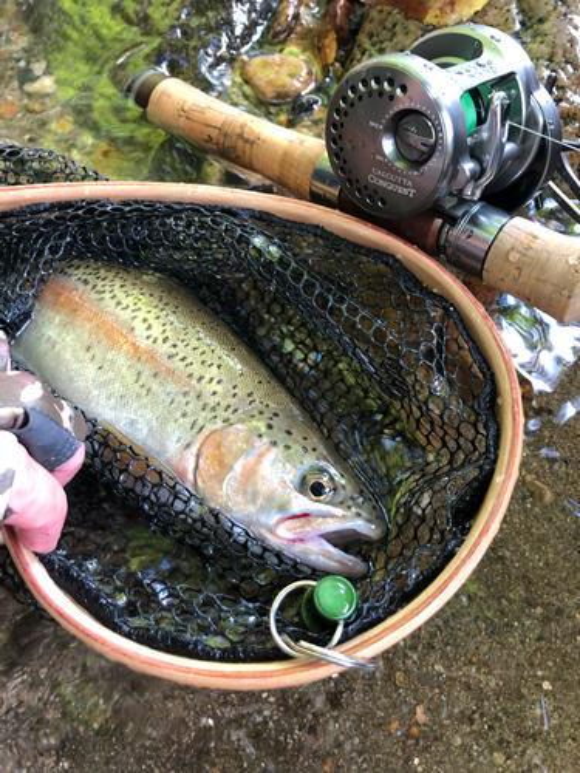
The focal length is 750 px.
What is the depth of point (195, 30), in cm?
38.1
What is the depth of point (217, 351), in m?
0.282
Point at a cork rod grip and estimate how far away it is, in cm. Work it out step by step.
Position in the image: (235, 135)
Edges: (150, 96), (311, 170)
Apparent span = √((311 − 150)² + (170 − 96)²) = 177 px
Real span ≈ 7.1 cm
Depth = focal length × real span / apparent span = 750 × 7.1 / 177 = 30.1 cm
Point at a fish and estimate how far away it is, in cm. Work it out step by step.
Position in the image: (198, 408)
Edges: (47, 285), (365, 563)
Apparent span = √((365 − 47)² + (563 − 285)²) = 422 px
Real span ≈ 15.6 cm
Depth = focal length × real span / apparent span = 750 × 15.6 / 422 = 27.7 cm
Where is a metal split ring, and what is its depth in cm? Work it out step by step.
Position in the image: (307, 645)
Edges: (272, 606), (371, 668)
Apparent span = √((371 − 272)² + (668 − 606)²) = 117 px
Real span ≈ 3.2 cm
Depth = focal length × real span / apparent span = 750 × 3.2 / 117 = 20.5 cm
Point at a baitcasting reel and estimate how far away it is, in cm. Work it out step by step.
Position in the image: (444, 124)
Edges: (327, 143), (556, 108)
Apparent span = √((556 − 327)² + (143 − 108)²) = 232 px
Real span ≈ 7.1 cm
Depth = focal length × real span / apparent span = 750 × 7.1 / 232 = 23.0 cm
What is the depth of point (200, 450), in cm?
26.6
